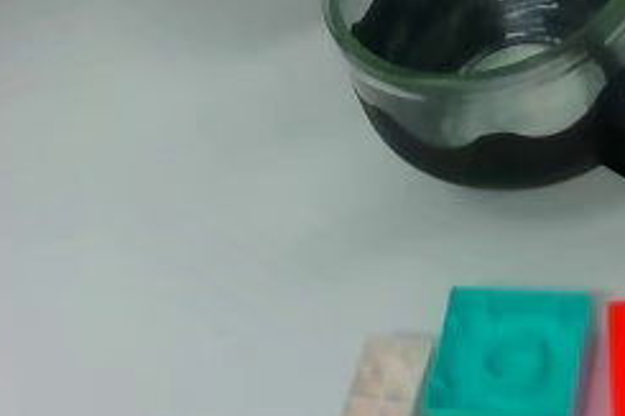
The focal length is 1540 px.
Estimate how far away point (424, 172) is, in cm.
37.2
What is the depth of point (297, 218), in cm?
37.6
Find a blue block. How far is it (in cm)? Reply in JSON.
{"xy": [511, 353], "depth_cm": 32.4}
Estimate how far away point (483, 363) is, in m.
0.32
